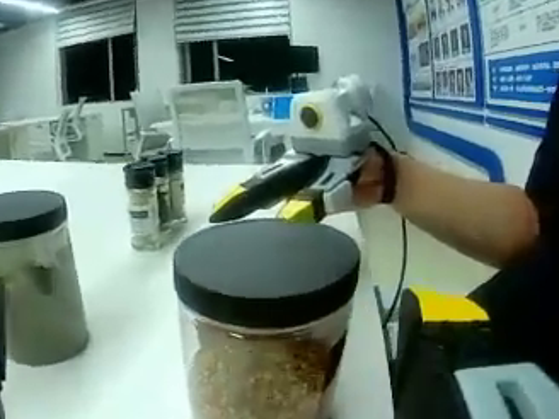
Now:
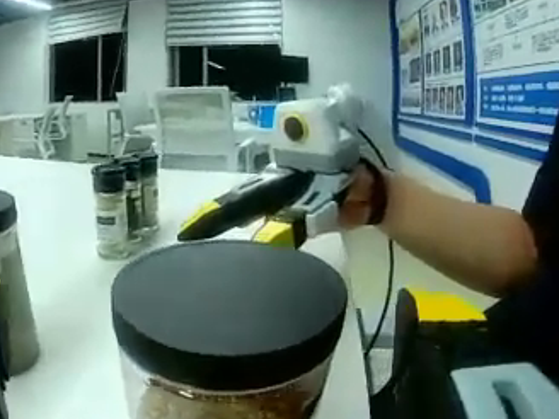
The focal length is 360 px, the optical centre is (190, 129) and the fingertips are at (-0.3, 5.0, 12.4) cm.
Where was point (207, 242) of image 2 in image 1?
[237, 222]
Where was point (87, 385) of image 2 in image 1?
[138, 362]
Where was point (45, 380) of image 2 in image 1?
[96, 362]
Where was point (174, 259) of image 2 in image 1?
[219, 233]
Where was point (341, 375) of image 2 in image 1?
[361, 341]
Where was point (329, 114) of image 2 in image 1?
[341, 103]
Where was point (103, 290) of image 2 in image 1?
[140, 279]
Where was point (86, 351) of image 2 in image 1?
[131, 334]
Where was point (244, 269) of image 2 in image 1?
[275, 238]
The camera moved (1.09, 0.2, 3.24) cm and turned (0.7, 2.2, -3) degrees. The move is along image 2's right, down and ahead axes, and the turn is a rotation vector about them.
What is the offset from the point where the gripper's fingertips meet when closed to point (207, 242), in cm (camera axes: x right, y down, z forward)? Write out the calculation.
Same point in image 1: (237, 222)
Lens distortion: too large to triangulate
Estimated depth ≈ 15.8 cm
Right of the camera ≈ 0.8 cm
Down from the camera ≈ 5.2 cm
Offset = (right, down, depth) - fingertips = (0.8, 5.2, 15.8) - (-0.3, 5.0, 12.4) = (1.1, 0.2, 3.4) cm
Between the fingers? no
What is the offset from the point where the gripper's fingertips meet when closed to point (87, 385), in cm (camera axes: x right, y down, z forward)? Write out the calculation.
Same point in image 1: (138, 362)
Lens distortion: too large to triangulate
Estimated depth ≈ 18.8 cm
Right of the camera ≈ -6.9 cm
Down from the camera ≈ 17.1 cm
Offset = (right, down, depth) - fingertips = (-6.9, 17.1, 18.8) - (-0.3, 5.0, 12.4) = (-6.6, 12.1, 6.4) cm
Between the fingers? no
